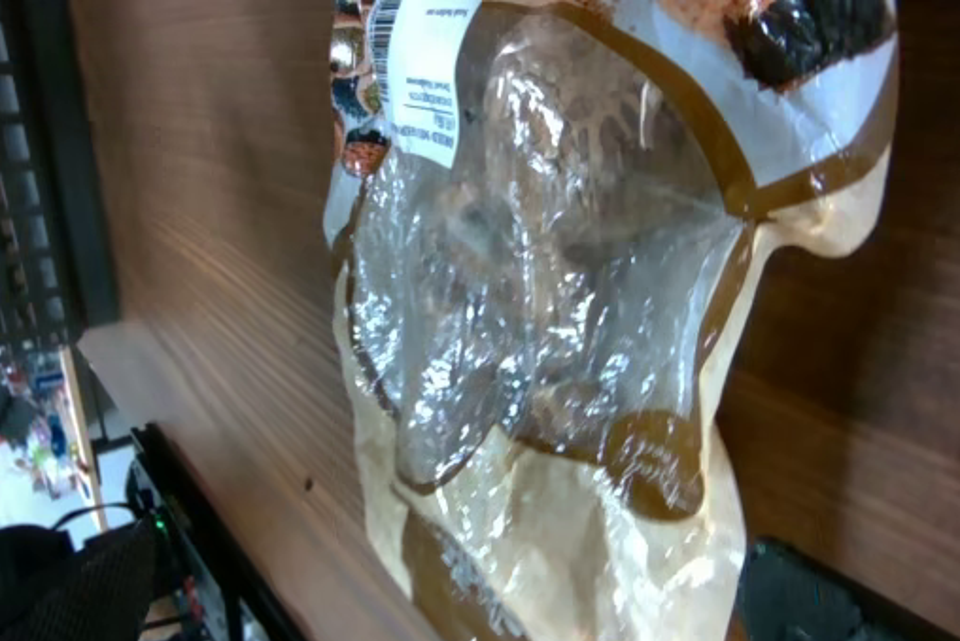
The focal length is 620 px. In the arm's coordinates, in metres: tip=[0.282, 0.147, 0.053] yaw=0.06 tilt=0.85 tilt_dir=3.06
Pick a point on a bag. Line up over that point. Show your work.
Bag: at (592, 144)
Where the gripper would land: (617, 464)
Gap right in the picture: about -0.008 m
Gap up in the picture: about 0.062 m
Picture right, in the arm's axes = (cos(yaw), sin(yaw)) = (cos(0.06), sin(0.06)) = (0.998, 0.060)
Picture up, in the arm's axes = (-sin(yaw), cos(yaw)) = (-0.060, 0.998)
Move = gap right * picture right + gap up * picture up = -0.008 * (0.998, 0.060) + 0.062 * (-0.060, 0.998) = (-0.012, 0.061) m
New position = tip + move = (0.282, 0.147) + (-0.012, 0.061) = (0.270, 0.208) m
Length of the move = sqrt((-0.012)^2 + 0.061^2) = 0.062 m
Lined up to begin with (within 0.02 m)? 0.062 >= 0.02, so no
